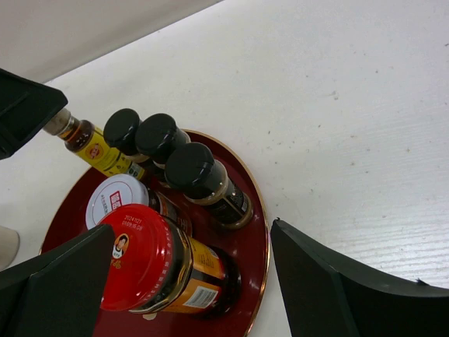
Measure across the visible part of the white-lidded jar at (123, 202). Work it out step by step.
Real size: about 8.6 cm
Edges: (89, 200), (176, 206)
Size in the image = sqrt((176 - 89)^2 + (206 - 200)^2) = 87 px
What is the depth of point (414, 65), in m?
0.293
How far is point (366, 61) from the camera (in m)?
0.319
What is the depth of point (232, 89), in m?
0.389
